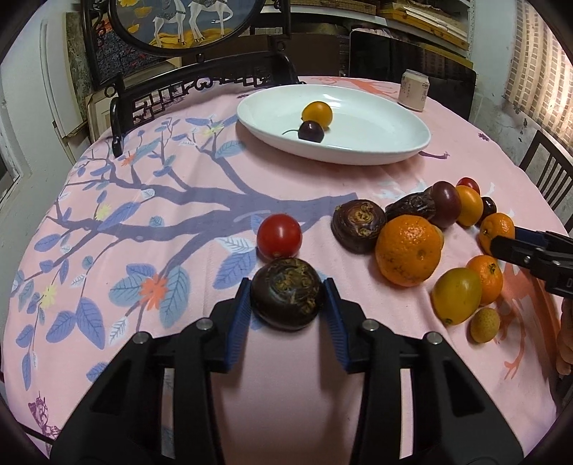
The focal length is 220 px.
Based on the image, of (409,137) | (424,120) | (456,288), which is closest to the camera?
(456,288)

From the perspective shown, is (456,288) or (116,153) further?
(116,153)

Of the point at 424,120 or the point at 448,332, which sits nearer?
the point at 448,332

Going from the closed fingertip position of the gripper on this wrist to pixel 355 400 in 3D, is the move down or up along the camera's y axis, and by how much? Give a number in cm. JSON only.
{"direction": "down", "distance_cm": 5.8}

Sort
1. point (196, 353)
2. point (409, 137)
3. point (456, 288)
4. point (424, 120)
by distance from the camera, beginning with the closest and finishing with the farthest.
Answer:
point (196, 353) → point (456, 288) → point (409, 137) → point (424, 120)

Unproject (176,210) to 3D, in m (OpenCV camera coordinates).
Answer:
(-0.096, -0.014, 0.177)

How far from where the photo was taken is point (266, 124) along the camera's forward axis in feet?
0.88

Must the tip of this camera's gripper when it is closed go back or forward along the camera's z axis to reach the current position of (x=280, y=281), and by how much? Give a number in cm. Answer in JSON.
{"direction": "back", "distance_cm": 2.1}

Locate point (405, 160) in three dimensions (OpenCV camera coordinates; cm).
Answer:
(14.3, -8.0, 22.8)

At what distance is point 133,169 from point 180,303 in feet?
0.70

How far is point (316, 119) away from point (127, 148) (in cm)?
30.0

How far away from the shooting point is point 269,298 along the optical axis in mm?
106

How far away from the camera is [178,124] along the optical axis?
0.30 metres

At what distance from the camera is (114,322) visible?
0.11 m

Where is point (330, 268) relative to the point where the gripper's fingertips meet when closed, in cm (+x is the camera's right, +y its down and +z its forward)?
(2.9, -0.7, 1.1)

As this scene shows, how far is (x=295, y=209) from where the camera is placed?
0.577ft

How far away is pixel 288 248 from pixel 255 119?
206mm

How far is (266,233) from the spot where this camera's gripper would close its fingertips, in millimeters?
33

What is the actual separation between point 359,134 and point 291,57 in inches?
37.99

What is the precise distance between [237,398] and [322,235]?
4.81 inches

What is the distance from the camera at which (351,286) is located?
0.13 m

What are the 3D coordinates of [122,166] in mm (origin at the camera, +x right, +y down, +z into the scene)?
(-236, -87, 243)

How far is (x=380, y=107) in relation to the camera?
305mm

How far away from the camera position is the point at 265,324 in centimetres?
11.7

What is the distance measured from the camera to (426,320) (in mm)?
112

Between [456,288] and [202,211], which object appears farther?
[202,211]

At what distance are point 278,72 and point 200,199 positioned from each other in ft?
1.27
